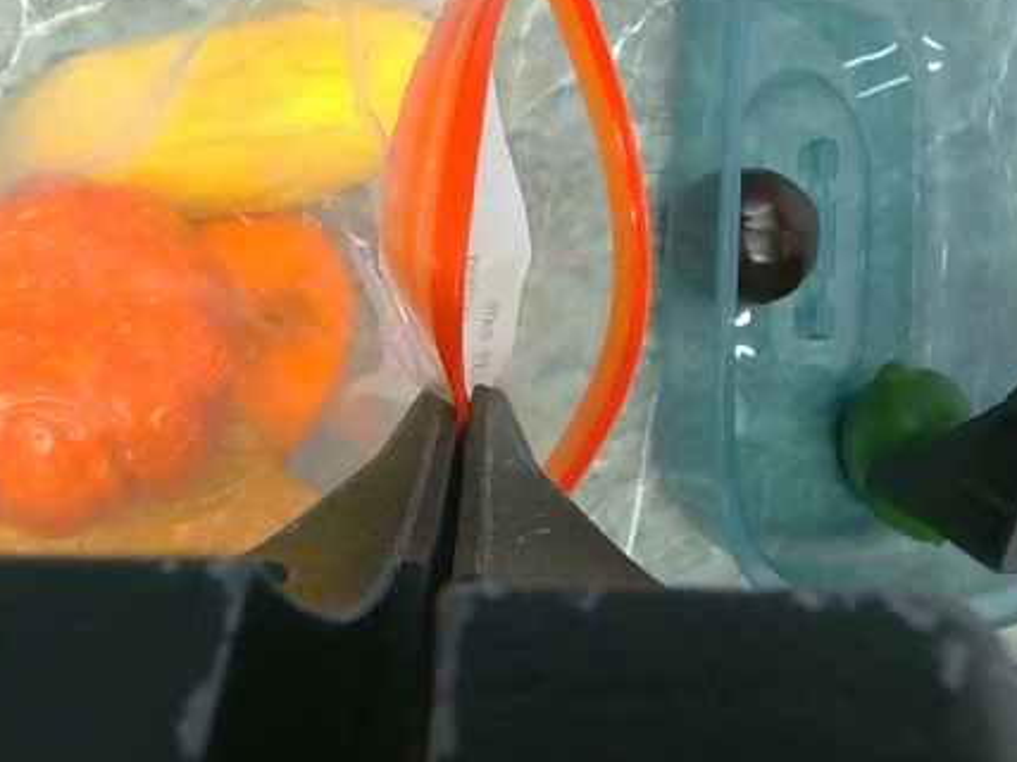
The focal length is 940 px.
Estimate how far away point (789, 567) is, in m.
0.462
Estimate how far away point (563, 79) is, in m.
0.423
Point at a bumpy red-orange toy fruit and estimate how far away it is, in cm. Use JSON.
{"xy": [32, 365], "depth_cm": 19.9}
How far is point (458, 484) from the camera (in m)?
0.108
